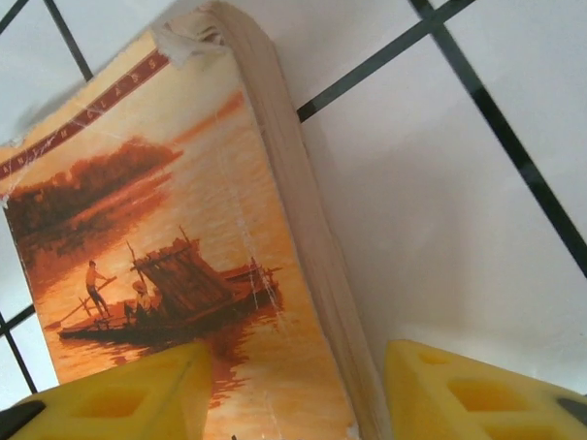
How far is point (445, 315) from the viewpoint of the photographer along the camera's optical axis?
10.2 centimetres

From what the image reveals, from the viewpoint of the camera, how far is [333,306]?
94mm

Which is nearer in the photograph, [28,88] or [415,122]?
[415,122]

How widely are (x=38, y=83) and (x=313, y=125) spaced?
4.40 inches

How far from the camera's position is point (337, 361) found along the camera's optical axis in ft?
0.28

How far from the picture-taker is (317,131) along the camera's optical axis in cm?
10.9

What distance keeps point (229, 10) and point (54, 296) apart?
0.10 metres

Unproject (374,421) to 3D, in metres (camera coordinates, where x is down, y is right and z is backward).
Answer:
(0.050, 0.020, -0.095)

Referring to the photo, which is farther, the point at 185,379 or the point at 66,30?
the point at 66,30

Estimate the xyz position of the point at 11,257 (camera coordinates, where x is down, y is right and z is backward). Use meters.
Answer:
(0.016, -0.119, -0.158)

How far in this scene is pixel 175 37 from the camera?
8.7 centimetres

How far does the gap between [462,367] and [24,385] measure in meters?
0.18

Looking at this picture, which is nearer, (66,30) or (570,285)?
(570,285)

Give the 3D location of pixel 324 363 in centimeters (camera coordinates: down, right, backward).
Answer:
(3.3, 0.7, -8.7)

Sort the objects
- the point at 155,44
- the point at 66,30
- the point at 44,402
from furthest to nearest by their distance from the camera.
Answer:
the point at 66,30 → the point at 155,44 → the point at 44,402

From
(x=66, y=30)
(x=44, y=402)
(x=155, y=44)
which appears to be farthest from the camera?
(x=66, y=30)

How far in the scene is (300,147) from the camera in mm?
106

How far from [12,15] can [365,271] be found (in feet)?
0.54

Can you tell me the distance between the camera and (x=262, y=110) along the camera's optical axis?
0.09m

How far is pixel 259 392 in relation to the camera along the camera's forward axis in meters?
0.10

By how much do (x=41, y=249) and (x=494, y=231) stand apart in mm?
135

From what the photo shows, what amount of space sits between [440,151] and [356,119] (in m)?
0.02

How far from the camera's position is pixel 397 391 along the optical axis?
84mm
